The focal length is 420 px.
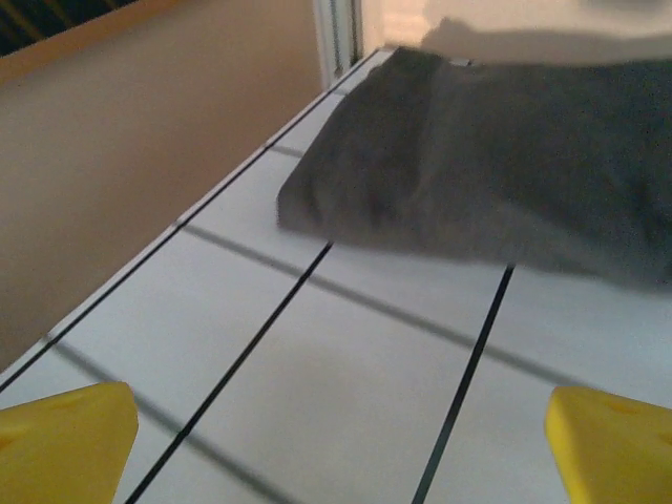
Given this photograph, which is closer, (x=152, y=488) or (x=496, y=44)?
(x=152, y=488)

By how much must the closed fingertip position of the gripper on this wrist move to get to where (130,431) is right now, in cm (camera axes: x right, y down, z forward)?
(-4.7, 0.6, -0.1)

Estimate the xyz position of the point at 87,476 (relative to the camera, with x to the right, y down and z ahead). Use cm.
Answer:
(-4.7, 4.2, 7.8)

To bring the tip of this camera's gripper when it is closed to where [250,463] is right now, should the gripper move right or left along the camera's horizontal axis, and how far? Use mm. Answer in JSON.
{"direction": "left", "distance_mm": 36}

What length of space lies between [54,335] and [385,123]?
23.2 cm

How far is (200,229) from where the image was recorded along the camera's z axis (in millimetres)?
273

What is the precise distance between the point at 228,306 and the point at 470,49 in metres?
0.352

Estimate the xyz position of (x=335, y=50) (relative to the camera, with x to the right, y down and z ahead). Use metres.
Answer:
(0.002, -0.220, 0.446)

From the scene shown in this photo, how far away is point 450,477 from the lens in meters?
0.161

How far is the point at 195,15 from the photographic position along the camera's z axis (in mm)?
303

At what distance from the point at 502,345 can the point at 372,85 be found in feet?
0.672

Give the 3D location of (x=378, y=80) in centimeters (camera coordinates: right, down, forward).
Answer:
(3.3, -13.0, 30.8)

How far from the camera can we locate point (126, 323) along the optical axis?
226 mm

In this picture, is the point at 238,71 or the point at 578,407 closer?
the point at 578,407

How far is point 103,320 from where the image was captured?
0.753 feet

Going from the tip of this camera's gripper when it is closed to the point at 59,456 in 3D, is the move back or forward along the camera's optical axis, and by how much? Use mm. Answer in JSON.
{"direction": "back", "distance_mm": 24}

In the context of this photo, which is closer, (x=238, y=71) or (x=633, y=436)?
(x=633, y=436)

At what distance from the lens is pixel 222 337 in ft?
0.703

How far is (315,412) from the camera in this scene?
0.602ft

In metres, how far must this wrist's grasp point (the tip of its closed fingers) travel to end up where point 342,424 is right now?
0.093

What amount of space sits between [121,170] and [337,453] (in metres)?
0.229

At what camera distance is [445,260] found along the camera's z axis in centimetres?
23.5

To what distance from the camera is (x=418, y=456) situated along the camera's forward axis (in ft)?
0.548

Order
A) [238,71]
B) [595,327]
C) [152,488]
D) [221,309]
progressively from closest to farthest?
[152,488] < [595,327] < [221,309] < [238,71]

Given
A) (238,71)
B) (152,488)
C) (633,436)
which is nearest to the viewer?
(633,436)

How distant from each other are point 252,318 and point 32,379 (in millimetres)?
114

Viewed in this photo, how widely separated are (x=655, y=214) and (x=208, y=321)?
0.729 feet
